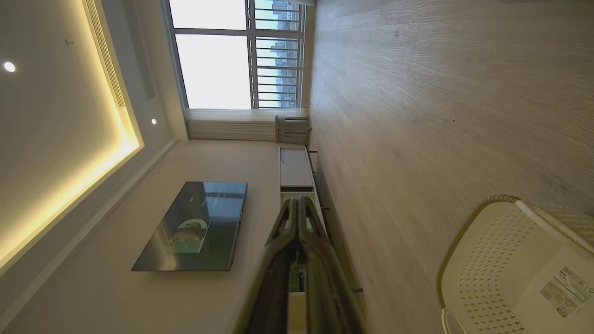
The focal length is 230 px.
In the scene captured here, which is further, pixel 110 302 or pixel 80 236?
pixel 80 236

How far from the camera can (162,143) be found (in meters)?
3.98

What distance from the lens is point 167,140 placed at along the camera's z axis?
4.16 m

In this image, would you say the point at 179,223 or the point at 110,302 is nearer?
the point at 110,302

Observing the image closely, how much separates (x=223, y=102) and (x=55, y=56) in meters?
2.36

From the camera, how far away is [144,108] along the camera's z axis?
3.58 metres

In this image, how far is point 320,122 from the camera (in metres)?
2.85

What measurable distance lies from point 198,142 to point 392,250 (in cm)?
387.0

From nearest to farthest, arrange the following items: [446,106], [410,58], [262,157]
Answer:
[446,106]
[410,58]
[262,157]

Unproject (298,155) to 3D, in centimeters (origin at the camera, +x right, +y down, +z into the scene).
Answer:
(2.4, -13.0, 270.7)

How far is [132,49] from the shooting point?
3.39 metres

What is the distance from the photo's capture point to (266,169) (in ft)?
10.67

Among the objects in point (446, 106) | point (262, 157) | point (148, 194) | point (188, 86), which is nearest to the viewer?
point (446, 106)

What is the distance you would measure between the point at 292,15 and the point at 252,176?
2.65 meters

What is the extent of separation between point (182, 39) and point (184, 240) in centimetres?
362.7

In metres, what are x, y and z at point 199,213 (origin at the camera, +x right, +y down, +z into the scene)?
(-0.956, 0.466, 2.276)

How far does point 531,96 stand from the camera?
0.43 m

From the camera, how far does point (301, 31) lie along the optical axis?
3623 millimetres

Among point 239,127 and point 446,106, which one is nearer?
point 446,106

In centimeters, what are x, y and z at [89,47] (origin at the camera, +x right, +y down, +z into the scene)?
(-256.6, -149.3, 274.3)

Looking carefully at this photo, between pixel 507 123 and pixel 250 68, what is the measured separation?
409.9cm

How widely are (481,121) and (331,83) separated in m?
1.85

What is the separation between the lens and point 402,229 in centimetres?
95.7
